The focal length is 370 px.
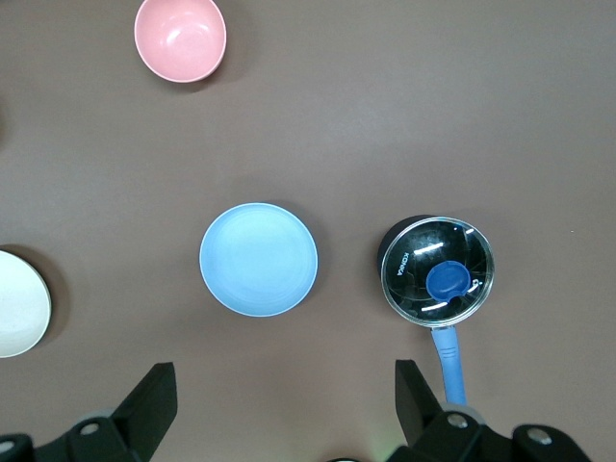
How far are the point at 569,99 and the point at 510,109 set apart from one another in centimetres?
9.3

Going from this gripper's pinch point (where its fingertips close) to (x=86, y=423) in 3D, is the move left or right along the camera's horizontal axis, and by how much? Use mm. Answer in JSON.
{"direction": "left", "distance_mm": 53}

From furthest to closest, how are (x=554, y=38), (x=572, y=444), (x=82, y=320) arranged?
(x=82, y=320) → (x=554, y=38) → (x=572, y=444)

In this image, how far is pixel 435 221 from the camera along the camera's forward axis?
53.6 cm

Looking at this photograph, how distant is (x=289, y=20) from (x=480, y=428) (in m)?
0.622

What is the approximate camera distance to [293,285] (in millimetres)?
649

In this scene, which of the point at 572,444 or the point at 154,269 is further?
the point at 154,269

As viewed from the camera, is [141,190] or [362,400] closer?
[141,190]

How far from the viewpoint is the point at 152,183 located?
2.077ft

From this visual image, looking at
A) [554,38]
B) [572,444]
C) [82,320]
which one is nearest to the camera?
[572,444]

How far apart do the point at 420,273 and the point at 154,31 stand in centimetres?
54.0

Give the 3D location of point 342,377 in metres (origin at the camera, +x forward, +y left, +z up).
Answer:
(0.682, -0.058, -0.267)

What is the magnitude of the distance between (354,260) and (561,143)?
38.8 centimetres

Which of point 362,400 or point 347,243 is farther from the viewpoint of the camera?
point 362,400

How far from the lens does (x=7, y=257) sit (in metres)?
0.628

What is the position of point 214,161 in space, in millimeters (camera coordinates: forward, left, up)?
(625, 162, 120)

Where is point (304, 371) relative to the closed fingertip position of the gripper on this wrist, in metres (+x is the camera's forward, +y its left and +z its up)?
(0.518, 0.000, -0.194)

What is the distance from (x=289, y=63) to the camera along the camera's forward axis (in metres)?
0.593

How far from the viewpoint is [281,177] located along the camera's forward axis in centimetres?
62.6

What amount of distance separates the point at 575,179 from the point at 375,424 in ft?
1.826

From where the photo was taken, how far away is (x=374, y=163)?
24.27 inches

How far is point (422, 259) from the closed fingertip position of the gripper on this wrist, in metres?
0.417

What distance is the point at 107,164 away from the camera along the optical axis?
628 millimetres

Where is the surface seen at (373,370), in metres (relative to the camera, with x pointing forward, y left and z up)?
(0.678, -0.116, -0.251)

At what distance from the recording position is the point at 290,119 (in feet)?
1.997

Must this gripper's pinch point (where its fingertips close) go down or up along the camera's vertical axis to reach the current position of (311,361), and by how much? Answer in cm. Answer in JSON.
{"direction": "down", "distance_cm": 17.5}

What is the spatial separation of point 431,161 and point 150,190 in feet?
1.562
